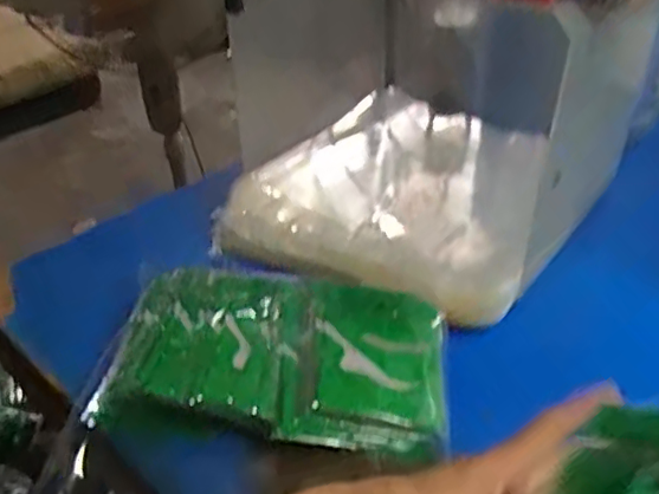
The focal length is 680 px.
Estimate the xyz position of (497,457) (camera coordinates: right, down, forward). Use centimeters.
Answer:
(9.3, 11.7, 37.5)

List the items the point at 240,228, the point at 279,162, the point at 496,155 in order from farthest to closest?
the point at 496,155 > the point at 279,162 > the point at 240,228

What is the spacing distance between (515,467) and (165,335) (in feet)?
1.06

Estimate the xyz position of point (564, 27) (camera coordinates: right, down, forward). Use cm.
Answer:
(17.3, -16.1, 49.7)

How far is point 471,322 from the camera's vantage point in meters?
0.62

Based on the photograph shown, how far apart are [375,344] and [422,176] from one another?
1.230ft

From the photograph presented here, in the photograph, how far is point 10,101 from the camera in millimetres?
2630

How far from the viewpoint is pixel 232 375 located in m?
0.55

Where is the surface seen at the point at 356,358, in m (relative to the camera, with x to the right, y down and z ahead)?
(0.022, 0.091, 0.552)

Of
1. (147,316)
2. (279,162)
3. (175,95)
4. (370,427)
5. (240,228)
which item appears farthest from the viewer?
(175,95)

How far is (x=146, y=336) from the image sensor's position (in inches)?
22.92

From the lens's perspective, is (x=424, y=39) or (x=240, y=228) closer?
(x=240, y=228)

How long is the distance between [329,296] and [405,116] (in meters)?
0.37

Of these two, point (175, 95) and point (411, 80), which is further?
point (175, 95)

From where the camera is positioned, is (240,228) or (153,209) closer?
(240,228)

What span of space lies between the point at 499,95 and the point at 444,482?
0.62 meters

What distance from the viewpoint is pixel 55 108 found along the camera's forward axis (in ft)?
8.76

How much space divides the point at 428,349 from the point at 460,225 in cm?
36.1

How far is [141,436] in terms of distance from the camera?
0.53 m

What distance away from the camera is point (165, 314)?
0.59 m

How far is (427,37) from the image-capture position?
2.969 feet

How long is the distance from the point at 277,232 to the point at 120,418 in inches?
10.37

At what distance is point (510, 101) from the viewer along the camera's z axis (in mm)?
871
